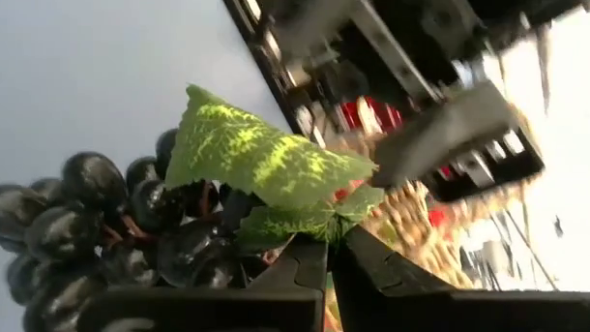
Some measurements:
Quick one: depth of point (x=177, y=29)? Use centimetres. Format: JSON
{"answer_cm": 39.6}
Quick one: point (x=409, y=124) or point (x=67, y=80), which is farther out from the camera? Format: JSON
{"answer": "point (x=67, y=80)"}
Estimate the camera's range to point (x=548, y=266). Use centimetres. Format: JSON
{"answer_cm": 431.6}
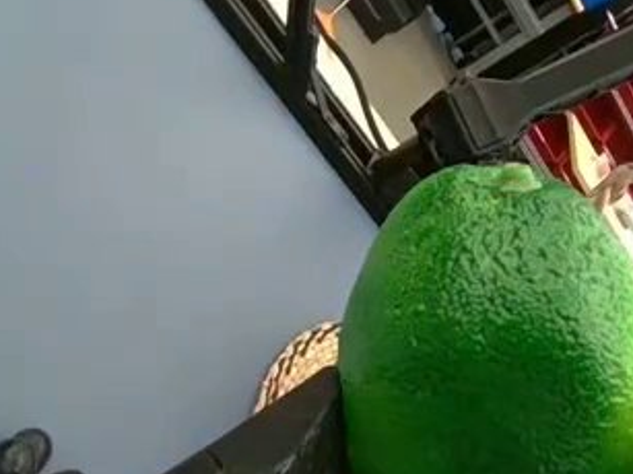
Quick one: depth of point (x=310, y=64)? Use centimetres. Format: JSON
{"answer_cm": 62.1}
Quick one: point (x=601, y=3) or point (x=50, y=320), which is farther out from the camera? Format: JSON
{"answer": "point (x=601, y=3)"}
Estimate the camera's range to point (x=526, y=50). Use centimetres. Format: JSON
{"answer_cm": 389.0}
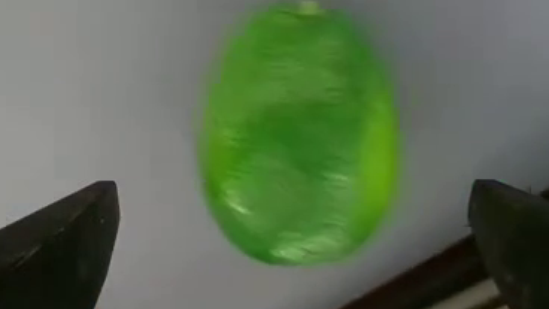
Quick one: depth of point (x=333, y=78)? Use centimetres. Format: JSON
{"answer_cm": 9.7}
Quick one: point (x=357, y=169) or point (x=136, y=64), which is farther out from the camera? Format: JSON
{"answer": "point (x=136, y=64)"}
Estimate the camera's range to point (x=475, y=264). Use centimetres. Format: JSON
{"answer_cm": 15.5}
